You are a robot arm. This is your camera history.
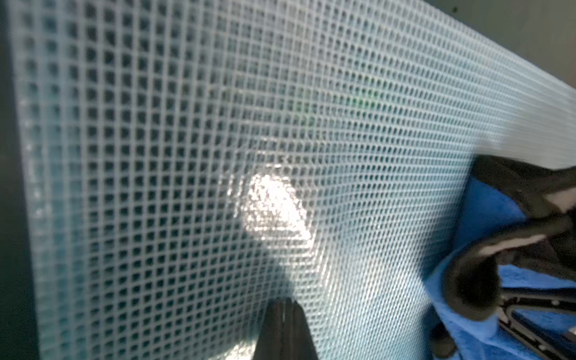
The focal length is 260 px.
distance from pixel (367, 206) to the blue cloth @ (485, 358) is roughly 0.125 m
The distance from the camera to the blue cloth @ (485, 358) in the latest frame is 0.146 m.
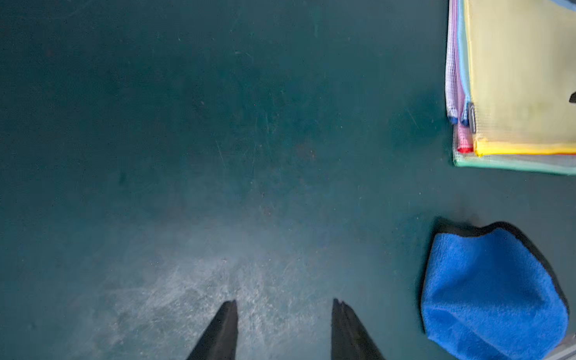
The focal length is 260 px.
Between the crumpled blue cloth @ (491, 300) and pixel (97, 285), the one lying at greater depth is the crumpled blue cloth @ (491, 300).
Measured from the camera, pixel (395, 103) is 0.282 m away.
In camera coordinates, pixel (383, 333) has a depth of 0.283 m.
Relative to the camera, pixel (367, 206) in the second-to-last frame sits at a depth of 0.097 m.
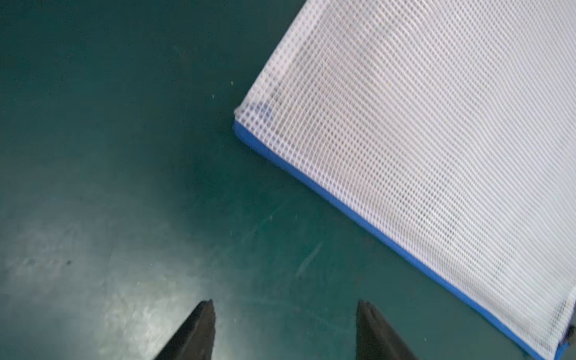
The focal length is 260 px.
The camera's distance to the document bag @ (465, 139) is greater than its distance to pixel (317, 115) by 0.030 m.
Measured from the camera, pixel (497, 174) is 0.186 m away.
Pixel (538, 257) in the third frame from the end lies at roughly 0.118 m from the camera.
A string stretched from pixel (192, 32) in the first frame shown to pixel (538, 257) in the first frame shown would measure 0.159 m.
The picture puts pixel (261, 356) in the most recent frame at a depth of 0.153 m.
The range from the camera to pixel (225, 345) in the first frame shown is 0.084 m.
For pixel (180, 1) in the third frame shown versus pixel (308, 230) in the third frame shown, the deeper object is pixel (308, 230) in the third frame shown.
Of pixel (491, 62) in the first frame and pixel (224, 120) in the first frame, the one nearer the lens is pixel (224, 120) in the first frame.
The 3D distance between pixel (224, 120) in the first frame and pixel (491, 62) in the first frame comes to 0.117 m.
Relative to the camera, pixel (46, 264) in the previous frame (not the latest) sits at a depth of 0.163 m.
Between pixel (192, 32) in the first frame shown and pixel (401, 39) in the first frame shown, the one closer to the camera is pixel (192, 32) in the first frame shown.
